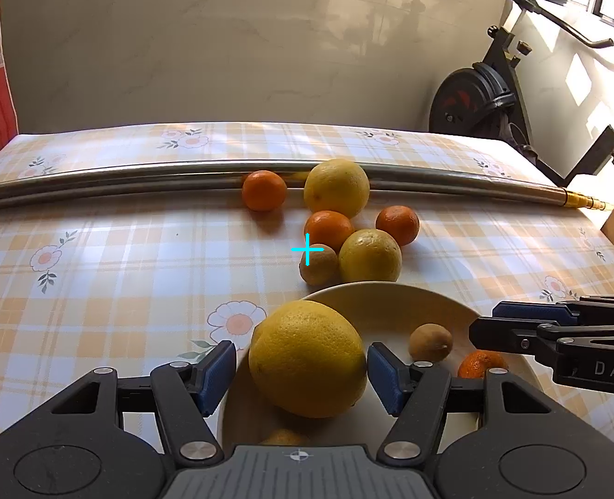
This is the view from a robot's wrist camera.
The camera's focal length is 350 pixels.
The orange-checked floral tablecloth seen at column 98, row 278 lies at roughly 22.7 cm from the camera.
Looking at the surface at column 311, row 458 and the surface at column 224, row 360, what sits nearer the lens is the surface at column 311, row 458.
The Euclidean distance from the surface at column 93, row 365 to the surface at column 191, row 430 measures 16.2 cm.
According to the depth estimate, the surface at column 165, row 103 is 127.3 cm from the camera.
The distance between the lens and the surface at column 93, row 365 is 17.8 cm.
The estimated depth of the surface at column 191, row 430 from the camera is 6.3 cm.
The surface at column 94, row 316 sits 20.3 cm from the camera.
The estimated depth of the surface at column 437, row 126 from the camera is 137.3 cm.
